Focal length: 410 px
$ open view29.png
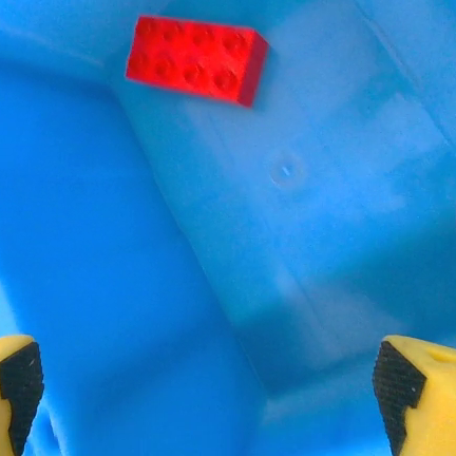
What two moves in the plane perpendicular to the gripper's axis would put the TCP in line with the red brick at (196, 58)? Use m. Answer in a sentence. I'd say 0.005 m left and 0.048 m up.
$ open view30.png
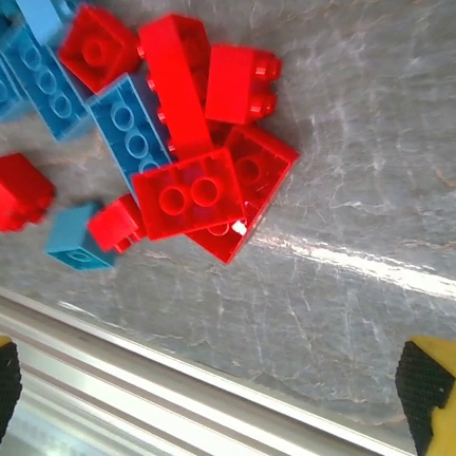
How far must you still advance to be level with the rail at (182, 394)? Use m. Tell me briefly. Close to 0.126 m.
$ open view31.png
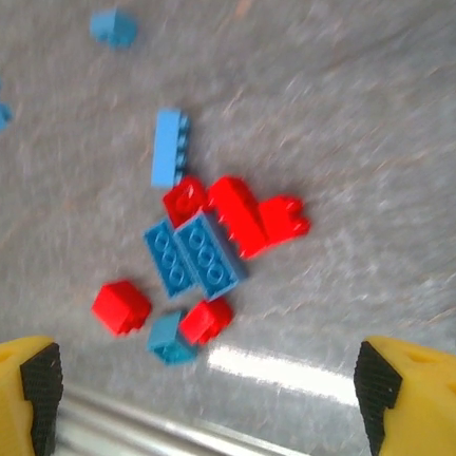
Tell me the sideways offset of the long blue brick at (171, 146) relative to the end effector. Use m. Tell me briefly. Roughly 0.029 m left for the long blue brick at (171, 146).
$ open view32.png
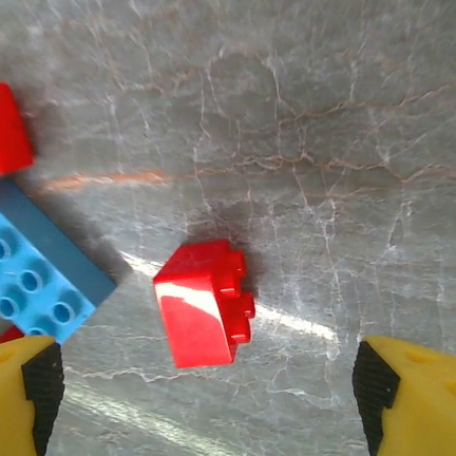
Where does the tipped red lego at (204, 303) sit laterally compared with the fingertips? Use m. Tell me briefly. Maybe 0.001 m left.
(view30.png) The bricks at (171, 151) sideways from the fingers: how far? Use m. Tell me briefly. For the bricks at (171, 151): 0.017 m left.
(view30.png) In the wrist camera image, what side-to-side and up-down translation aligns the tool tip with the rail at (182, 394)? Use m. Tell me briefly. Approximately 0.017 m left and 0.171 m down.
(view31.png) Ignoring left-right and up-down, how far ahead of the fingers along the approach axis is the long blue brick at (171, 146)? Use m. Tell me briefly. About 0.260 m.
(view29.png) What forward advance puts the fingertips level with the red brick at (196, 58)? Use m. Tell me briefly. Around 0.129 m to go.
